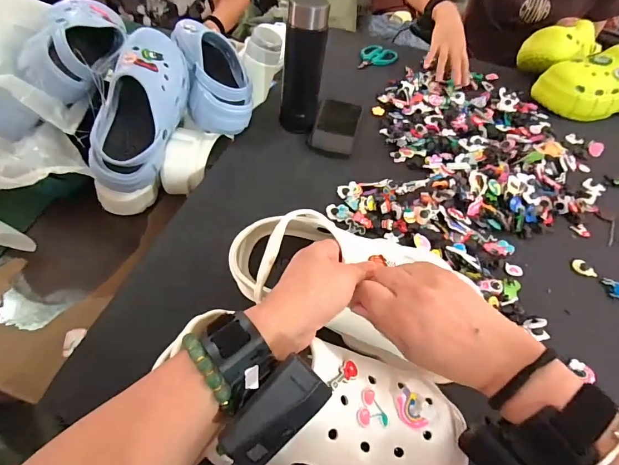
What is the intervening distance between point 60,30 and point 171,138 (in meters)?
0.23

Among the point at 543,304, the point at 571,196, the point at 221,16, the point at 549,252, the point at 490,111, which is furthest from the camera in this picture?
the point at 221,16

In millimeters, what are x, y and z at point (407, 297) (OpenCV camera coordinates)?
(77, 51, 301)

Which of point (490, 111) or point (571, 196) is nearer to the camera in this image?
point (571, 196)

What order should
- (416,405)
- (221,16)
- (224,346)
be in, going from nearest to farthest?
(224,346), (416,405), (221,16)

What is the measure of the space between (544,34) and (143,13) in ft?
3.66

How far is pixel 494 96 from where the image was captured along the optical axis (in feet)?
2.55

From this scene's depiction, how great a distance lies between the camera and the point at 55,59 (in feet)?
1.75

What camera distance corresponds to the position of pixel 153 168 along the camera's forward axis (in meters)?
0.56

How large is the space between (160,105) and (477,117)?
562 millimetres

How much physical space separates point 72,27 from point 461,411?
0.74 metres

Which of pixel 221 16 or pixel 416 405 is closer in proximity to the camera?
pixel 416 405

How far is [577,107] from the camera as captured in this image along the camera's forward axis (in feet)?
2.44

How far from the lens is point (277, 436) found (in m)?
0.23

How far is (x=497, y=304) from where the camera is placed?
45.4 cm

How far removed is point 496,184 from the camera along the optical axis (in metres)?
0.57

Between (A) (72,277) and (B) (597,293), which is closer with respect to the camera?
(B) (597,293)

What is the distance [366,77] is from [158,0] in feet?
2.42

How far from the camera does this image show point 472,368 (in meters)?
0.28

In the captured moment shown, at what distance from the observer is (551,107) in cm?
76.5

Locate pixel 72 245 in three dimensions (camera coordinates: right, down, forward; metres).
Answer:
(-0.375, 0.020, 0.576)

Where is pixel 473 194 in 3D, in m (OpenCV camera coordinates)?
(0.236, -0.056, 0.551)

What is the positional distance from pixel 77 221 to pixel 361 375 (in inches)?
20.48
